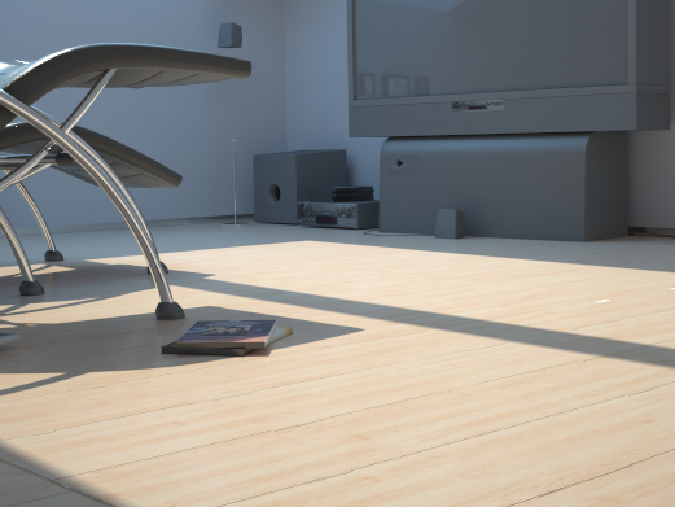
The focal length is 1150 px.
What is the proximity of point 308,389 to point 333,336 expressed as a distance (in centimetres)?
59

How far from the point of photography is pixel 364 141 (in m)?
6.81

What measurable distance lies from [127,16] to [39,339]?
4.13 meters

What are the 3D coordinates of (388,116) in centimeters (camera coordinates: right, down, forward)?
(26, -71, 589)

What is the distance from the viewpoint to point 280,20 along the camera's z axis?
7.25 meters

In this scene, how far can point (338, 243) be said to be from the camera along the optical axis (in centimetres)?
531

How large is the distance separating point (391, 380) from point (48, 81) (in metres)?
1.20

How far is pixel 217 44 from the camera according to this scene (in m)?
6.94

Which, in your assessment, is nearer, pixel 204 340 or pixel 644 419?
pixel 644 419

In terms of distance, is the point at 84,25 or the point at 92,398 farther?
the point at 84,25

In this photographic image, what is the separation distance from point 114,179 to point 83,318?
1.04m

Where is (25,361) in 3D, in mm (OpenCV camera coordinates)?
(-654, 225, 2424)

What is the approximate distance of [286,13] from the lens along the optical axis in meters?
7.25

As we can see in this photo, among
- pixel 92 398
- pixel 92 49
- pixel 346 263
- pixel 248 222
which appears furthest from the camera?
pixel 248 222

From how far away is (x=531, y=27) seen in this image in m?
5.28

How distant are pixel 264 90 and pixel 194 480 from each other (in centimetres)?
583

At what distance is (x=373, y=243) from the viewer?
528 centimetres

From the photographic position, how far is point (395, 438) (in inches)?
67.8

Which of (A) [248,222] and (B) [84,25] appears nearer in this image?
(B) [84,25]

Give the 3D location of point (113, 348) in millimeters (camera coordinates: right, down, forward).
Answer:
(-497, 209, 2563)

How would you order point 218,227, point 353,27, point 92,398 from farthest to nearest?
point 218,227 > point 353,27 > point 92,398

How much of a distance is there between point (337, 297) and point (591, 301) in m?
0.73

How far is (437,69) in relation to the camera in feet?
18.6
